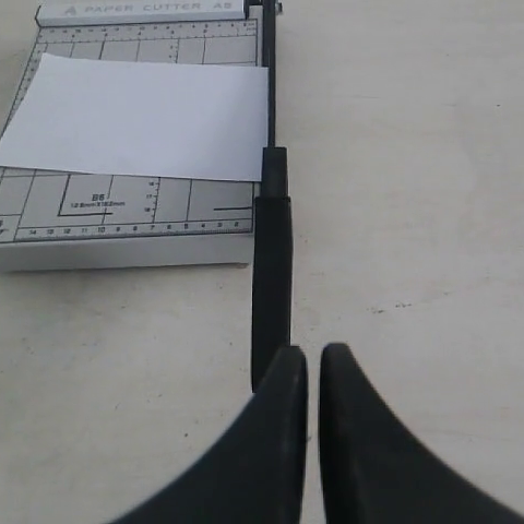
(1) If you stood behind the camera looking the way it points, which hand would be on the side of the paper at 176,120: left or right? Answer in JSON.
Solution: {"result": "left"}
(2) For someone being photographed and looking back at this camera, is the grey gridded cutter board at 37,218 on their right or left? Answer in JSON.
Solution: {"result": "right"}
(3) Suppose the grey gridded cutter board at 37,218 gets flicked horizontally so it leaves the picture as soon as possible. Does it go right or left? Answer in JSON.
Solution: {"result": "left"}
